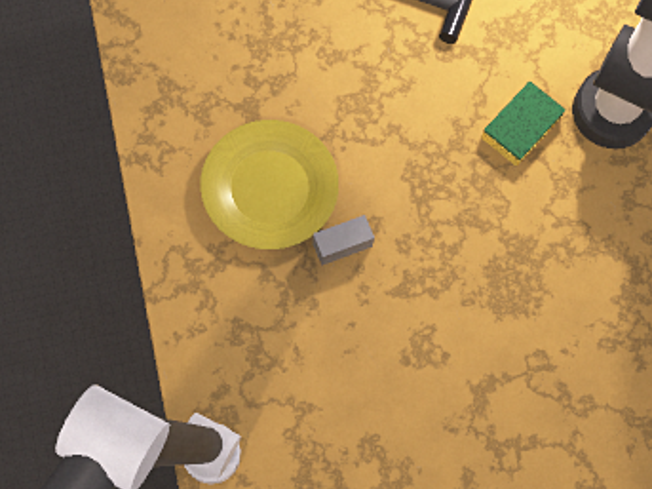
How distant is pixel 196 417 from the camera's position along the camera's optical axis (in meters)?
1.244

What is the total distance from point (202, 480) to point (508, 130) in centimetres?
61.2

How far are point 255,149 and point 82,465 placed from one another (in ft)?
2.597

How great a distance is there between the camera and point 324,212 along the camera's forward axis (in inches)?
56.37

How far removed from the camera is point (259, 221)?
1.436 m

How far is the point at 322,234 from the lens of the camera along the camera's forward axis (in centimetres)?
139.9

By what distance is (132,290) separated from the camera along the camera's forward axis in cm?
204.6

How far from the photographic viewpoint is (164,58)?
1509 millimetres

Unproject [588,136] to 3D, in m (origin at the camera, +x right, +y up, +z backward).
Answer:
(0.355, 0.146, -1.486)

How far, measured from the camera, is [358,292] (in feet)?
4.645

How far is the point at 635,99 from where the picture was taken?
1376mm

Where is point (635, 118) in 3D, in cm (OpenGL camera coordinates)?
(41.5, 16.7, -147.1)
